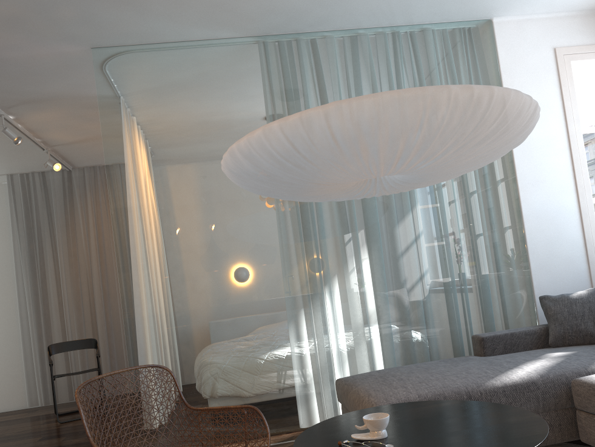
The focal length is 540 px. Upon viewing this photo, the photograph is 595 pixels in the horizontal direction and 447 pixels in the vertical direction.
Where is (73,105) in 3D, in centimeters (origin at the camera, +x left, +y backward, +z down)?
(189, -461, -99)

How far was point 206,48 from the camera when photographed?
149 inches

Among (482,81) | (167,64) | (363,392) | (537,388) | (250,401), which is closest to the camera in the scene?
(537,388)

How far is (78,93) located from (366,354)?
120 inches

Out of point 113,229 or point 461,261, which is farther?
point 461,261

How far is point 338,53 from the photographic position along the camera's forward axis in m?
3.90

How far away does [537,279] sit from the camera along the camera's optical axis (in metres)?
3.86

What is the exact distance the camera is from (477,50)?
13.2 feet

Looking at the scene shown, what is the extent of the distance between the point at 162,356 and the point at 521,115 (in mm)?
2559

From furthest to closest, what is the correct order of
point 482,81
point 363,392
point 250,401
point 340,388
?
point 482,81 → point 250,401 → point 340,388 → point 363,392

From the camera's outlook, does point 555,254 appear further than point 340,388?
Yes

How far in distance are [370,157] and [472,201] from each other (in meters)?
2.01

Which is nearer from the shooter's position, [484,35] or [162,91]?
[162,91]

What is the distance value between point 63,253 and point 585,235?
545cm

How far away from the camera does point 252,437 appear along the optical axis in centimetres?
264

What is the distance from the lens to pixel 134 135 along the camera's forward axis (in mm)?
3646

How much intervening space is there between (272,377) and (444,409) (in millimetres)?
1706

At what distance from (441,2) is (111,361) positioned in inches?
199

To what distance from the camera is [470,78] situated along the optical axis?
4002 millimetres

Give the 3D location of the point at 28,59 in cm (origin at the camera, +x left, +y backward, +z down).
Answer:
(183, -374, -111)

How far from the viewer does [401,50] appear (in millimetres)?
3964

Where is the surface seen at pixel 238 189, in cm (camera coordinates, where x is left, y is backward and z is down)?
(40, -368, -23)

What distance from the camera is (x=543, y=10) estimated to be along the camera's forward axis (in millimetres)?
4070
